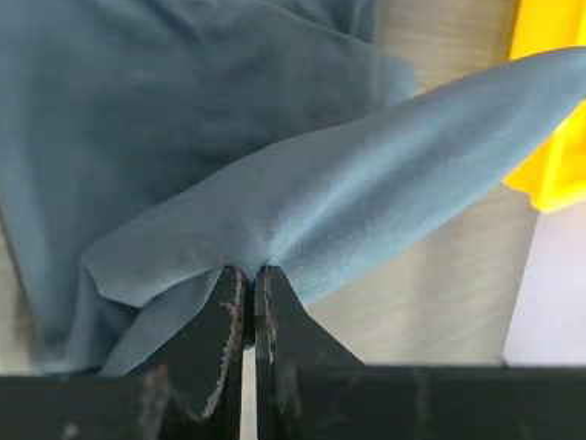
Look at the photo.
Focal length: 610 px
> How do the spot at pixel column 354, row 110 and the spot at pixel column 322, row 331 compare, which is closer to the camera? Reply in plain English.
the spot at pixel column 322, row 331
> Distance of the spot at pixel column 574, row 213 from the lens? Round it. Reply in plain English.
Looks like 72 centimetres.
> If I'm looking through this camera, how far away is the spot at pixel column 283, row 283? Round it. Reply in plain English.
The spot at pixel column 283, row 283 sits about 12 centimetres away.
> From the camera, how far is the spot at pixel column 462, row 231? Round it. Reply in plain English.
56 centimetres from the camera.
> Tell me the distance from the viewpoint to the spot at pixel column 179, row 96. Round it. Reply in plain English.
29 centimetres, roughly.
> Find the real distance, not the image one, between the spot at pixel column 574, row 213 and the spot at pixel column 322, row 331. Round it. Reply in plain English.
They're about 70 centimetres apart.
